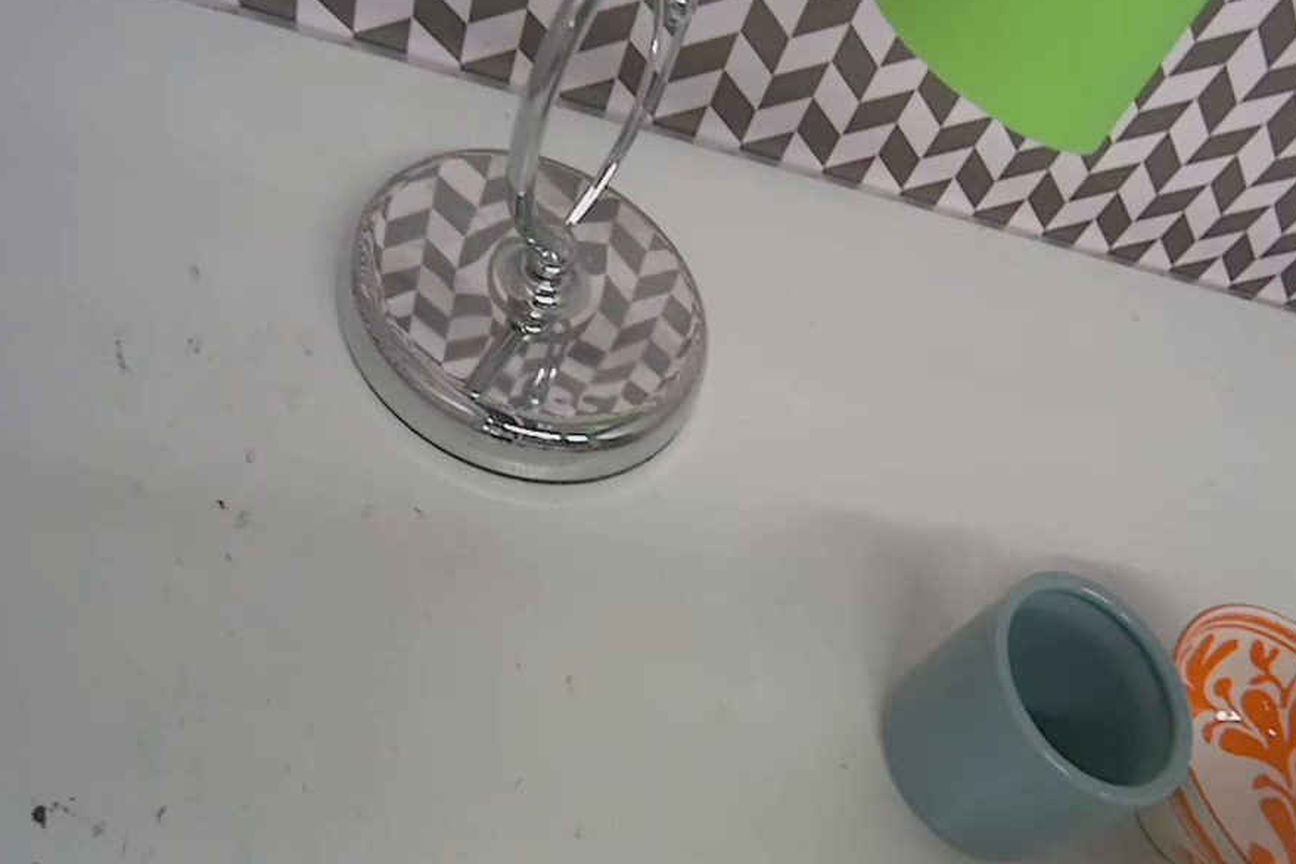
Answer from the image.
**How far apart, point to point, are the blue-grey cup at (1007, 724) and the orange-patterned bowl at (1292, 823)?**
178 millimetres

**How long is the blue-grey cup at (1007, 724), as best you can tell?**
97 millimetres

